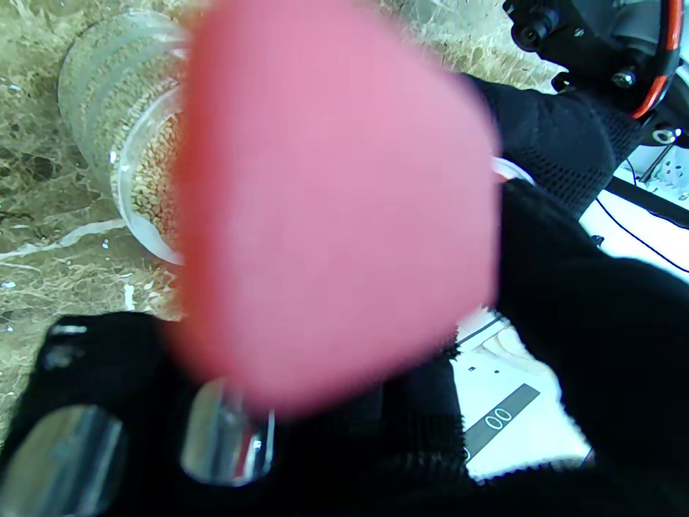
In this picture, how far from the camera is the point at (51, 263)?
About 8.4 inches.
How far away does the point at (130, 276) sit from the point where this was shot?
About 10.1 inches.
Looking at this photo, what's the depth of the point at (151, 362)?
About 2.5 inches.
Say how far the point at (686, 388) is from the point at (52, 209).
About 9.8 inches.
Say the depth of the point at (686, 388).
About 2.2 inches.
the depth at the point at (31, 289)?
About 8.5 inches.
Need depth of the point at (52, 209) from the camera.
About 7.8 inches.
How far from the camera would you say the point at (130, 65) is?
About 5.3 inches.
